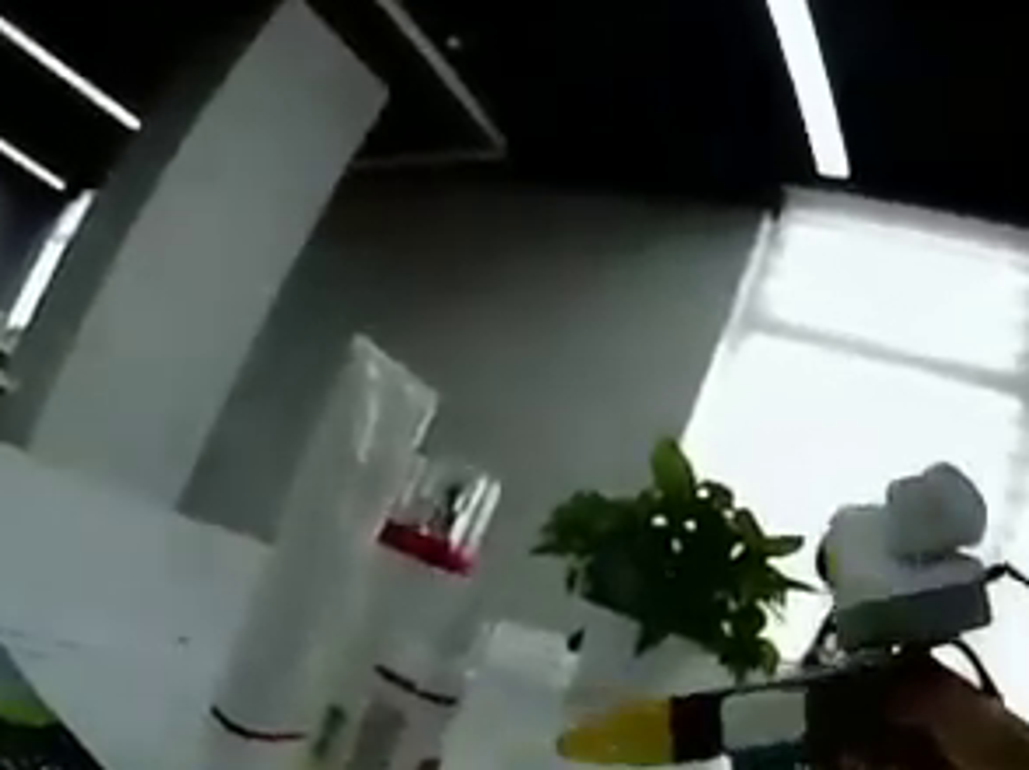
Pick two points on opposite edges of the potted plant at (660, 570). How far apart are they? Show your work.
Physical size ≈ 30.2 cm
Edges: (577, 592), (793, 536)
Size in pixels = √((793 − 577)² + (592 − 536)²) = 223 px
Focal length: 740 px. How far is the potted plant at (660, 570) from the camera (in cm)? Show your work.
Depth = focal length × physical size / size in pixels = 740 × 30.2 / 223 = 100.2 cm
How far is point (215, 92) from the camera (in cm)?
225.5
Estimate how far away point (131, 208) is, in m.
2.180
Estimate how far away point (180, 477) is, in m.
2.479
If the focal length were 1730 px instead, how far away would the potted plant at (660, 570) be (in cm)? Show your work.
Depth = focal length × physical size / size in pixels = 1730 × 30.2 / 223 = 234.3 cm
